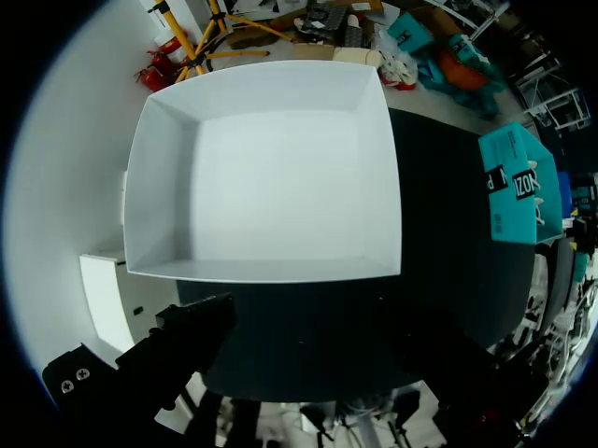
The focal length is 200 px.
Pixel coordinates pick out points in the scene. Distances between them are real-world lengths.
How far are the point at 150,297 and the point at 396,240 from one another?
0.913 metres

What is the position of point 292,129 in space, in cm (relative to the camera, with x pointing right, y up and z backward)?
(-2.2, 18.9, -33.9)

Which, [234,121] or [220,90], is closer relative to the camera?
[220,90]

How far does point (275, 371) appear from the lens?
346mm

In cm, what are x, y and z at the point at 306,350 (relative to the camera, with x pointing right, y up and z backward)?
(0.4, -24.5, -34.6)

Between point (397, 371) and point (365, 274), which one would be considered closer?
point (365, 274)

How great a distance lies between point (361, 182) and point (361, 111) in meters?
0.135

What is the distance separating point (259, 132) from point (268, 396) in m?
0.594

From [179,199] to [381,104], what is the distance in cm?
39.2

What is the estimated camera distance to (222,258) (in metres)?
0.342

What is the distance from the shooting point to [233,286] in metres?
0.342

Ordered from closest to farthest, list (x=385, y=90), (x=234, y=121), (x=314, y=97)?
(x=314, y=97)
(x=234, y=121)
(x=385, y=90)

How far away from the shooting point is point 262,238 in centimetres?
34.3

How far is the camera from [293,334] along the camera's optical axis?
0.345 metres

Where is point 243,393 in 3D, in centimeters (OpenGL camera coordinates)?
(-15.3, -40.9, -34.7)

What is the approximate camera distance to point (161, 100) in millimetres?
219

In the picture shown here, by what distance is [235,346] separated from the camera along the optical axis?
34.4cm

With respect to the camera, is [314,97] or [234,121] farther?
[234,121]

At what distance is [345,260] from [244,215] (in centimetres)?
19.2

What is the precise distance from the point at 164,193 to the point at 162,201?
0.055ft

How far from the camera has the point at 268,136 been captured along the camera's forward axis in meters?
0.339

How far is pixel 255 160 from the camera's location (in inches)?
13.37

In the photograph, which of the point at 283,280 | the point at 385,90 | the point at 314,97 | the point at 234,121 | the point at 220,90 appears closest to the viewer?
the point at 283,280
